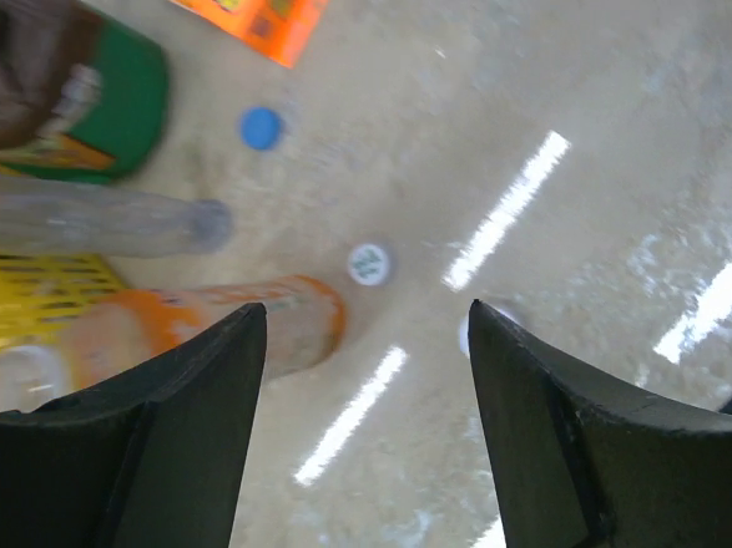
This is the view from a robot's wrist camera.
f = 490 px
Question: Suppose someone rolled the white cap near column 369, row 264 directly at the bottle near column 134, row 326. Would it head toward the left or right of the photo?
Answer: left

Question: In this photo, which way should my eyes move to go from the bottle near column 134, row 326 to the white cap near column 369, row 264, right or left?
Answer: right

